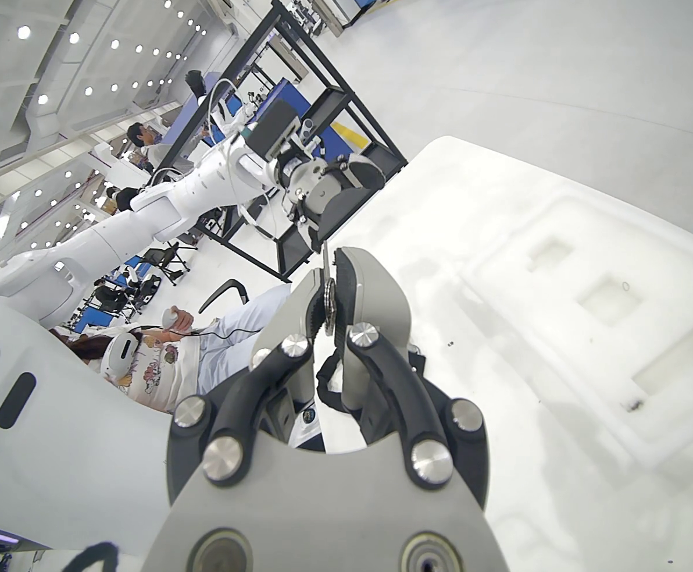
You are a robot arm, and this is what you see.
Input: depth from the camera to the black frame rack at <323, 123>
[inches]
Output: approx. 39.5 in
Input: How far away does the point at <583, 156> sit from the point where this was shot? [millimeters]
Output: approx. 1154 mm
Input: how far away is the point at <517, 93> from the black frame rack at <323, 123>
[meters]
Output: approx. 1.405 m
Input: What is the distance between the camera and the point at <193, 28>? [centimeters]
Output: approx. 507.8 cm
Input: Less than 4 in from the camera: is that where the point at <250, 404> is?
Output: yes
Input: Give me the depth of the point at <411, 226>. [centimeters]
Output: approx. 62.6 cm
